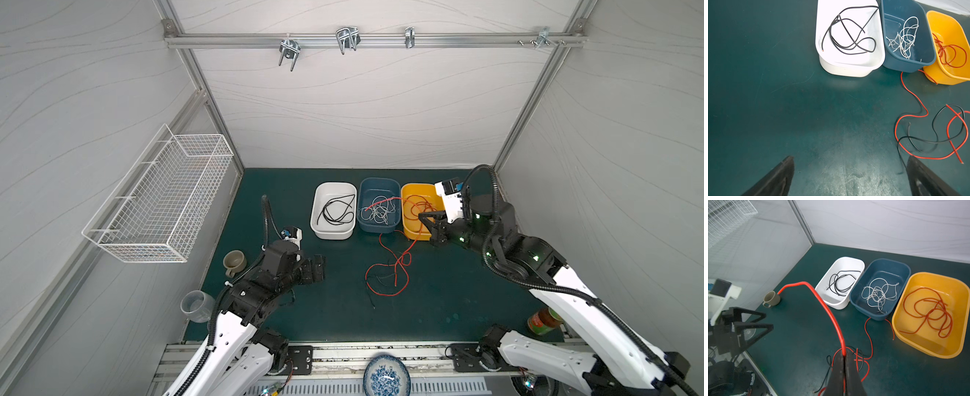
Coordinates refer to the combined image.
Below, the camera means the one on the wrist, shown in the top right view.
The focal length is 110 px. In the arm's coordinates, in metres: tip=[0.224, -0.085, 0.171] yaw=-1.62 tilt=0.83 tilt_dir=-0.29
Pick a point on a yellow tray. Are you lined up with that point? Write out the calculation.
Yellow tray: at (957, 79)
Spot straight below the gripper: (828, 150)
Error right in the image: about 0.365 m
Error up in the image: about 0.177 m
Image right, in the arm's axes = (cos(yaw), sin(yaw)) = (cos(-1.62), sin(-1.62)) = (-0.049, -0.999)
Image up, in the arm's axes = (-sin(yaw), cos(yaw)) = (0.999, -0.049)
Move = error right * image right + error up * image up = 0.365 * (-0.049, -0.999) + 0.177 * (0.999, -0.049) = (0.159, -0.373) m
Goal = tip + move = (0.224, -0.085) + (0.159, -0.373) = (0.383, -0.458) m
Distance to move = sqrt(0.159^2 + (-0.373)^2) = 0.405 m
Lined up (within 0.02 m)? 0.405 >= 0.02, so no
